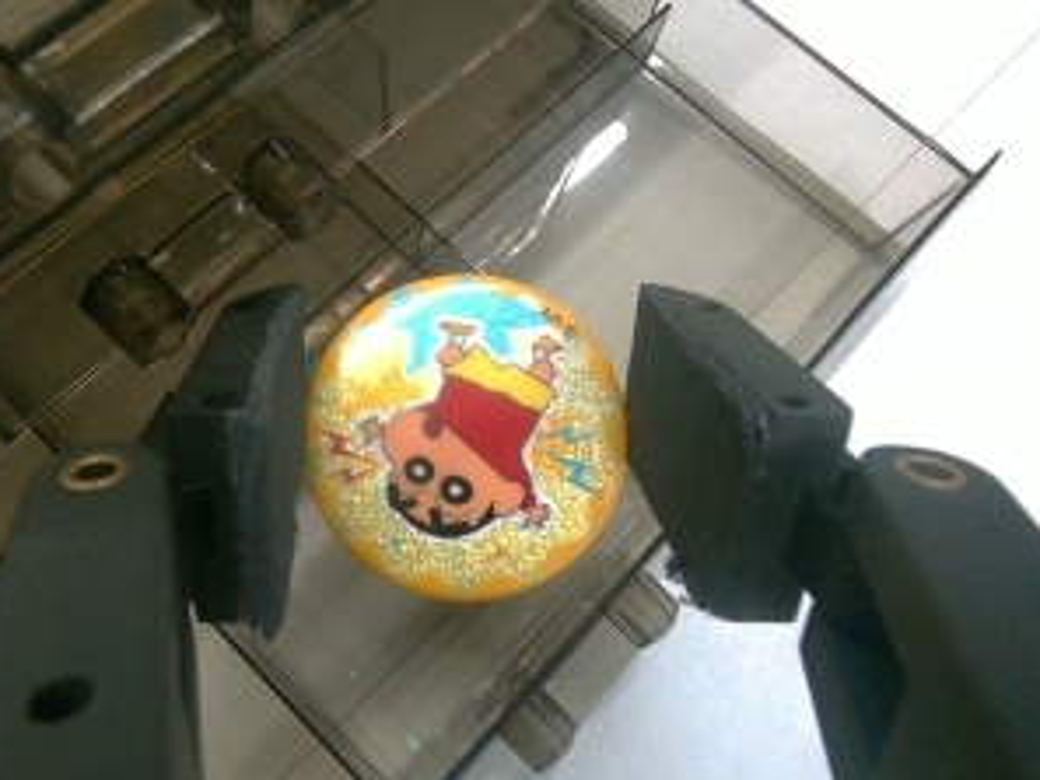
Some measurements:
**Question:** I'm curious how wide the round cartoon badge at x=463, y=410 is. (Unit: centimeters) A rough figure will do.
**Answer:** 4 cm

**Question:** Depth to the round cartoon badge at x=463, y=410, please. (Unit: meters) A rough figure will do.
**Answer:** 0.09 m

